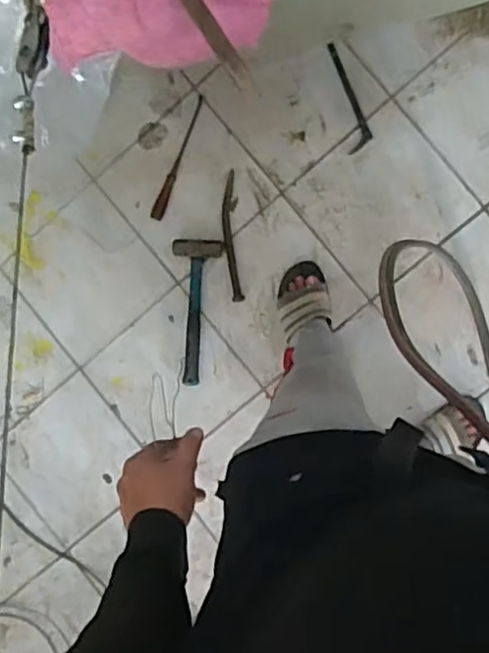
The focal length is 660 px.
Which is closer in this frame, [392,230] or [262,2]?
[262,2]

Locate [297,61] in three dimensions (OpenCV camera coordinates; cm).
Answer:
(12.0, -57.8, 148.5)

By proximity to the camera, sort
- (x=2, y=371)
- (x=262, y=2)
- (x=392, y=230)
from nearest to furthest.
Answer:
(x=262, y=2) → (x=392, y=230) → (x=2, y=371)

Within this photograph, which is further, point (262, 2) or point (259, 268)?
point (259, 268)

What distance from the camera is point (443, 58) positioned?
1.47 metres

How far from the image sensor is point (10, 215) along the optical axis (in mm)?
1647

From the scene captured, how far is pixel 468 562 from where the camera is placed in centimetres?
40.7

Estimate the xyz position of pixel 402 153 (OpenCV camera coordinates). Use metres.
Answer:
(0.353, -0.379, 1.470)

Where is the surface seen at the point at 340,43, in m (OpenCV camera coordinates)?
(0.211, -0.606, 1.456)

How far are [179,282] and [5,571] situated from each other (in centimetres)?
82.8

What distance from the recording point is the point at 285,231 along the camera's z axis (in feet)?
4.90

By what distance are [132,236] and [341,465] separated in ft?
3.74

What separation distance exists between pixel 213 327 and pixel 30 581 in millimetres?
754

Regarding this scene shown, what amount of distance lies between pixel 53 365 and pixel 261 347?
0.50m

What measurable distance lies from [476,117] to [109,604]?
1320 mm

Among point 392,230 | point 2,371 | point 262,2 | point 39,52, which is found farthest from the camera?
point 2,371

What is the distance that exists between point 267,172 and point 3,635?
1272mm

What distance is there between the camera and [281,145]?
1.51m

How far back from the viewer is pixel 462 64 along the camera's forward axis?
1466 millimetres

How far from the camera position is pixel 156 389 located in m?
1.56

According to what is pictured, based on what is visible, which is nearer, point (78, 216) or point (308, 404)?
point (308, 404)

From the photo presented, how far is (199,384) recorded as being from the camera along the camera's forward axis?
151.8 cm

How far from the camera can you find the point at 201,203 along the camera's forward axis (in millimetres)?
1550
